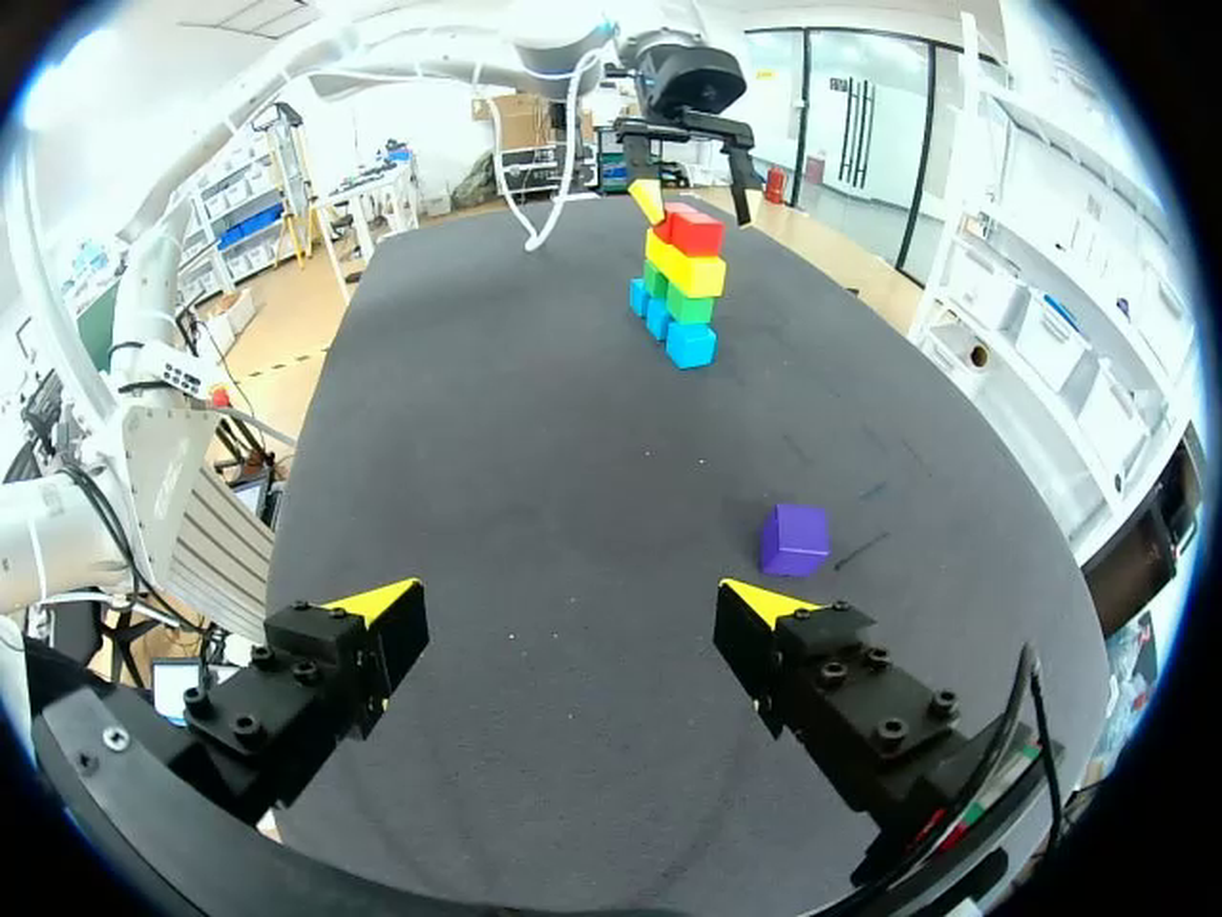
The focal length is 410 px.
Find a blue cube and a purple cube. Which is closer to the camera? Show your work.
Blue cube: pixel (690, 342), depth ~ 31.4 cm
Purple cube: pixel (795, 543), depth ~ 18.3 cm
Comparison: 18.3 < 31.4
Closer: purple cube
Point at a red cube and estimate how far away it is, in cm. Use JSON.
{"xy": [694, 230], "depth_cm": 26.9}
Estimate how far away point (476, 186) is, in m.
3.210
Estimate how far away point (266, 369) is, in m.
1.686
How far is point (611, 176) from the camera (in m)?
3.185
